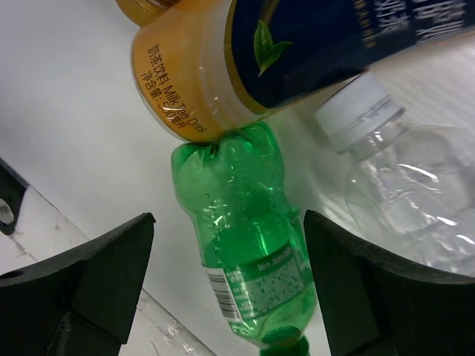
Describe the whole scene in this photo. A translucent green bottle lies between two black gripper fingers on a pale surface. Next to it are a clear bottle with a white cap and a gold and dark blue container labelled as a milk tea drink.
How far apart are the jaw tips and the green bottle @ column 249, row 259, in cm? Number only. 2.7
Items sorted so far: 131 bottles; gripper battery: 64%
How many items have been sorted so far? 131 bottles
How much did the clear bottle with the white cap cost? The photo gives no way to tell what the clear bottle cost.
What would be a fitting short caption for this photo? A black gripper reaches towards drink containers lying on a pale surface.
